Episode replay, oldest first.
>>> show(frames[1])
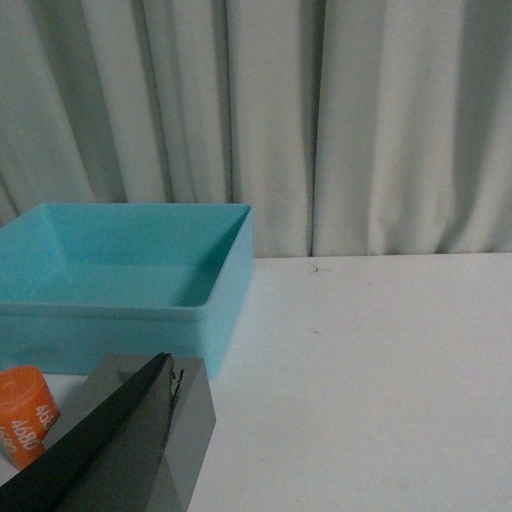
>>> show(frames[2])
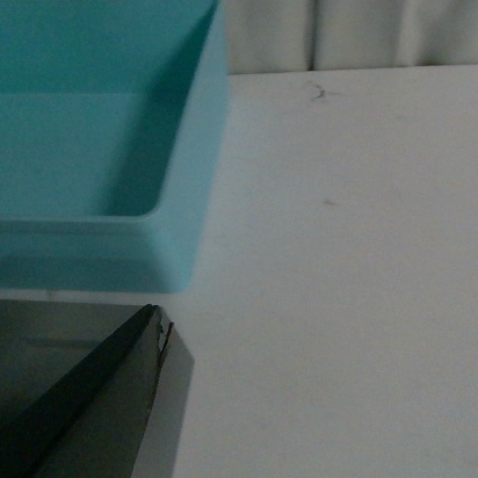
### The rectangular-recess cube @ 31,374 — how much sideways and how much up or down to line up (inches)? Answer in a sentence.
Pointing the fingers straight at the rectangular-recess cube @ 31,374 calls for a shift of 5 inches left and 4 inches down.

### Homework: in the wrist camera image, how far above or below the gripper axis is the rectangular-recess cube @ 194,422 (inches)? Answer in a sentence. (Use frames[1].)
From the hand camera's perspective, the rectangular-recess cube @ 194,422 is offset from the gripper centerline by 8 inches down.

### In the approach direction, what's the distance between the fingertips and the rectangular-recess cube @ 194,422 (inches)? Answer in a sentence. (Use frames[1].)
The rectangular-recess cube @ 194,422 lies ahead of the gripper tips, along the gripper axis, by 6 inches.

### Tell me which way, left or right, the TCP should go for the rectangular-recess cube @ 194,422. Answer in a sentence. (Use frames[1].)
Compared with the jaws, the rectangular-recess cube @ 194,422 is off to the left.

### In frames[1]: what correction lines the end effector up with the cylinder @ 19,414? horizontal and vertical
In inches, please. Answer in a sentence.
Lining up the fingers on the cylinder @ 19,414 means moving them 9 inches left and 8 inches down.

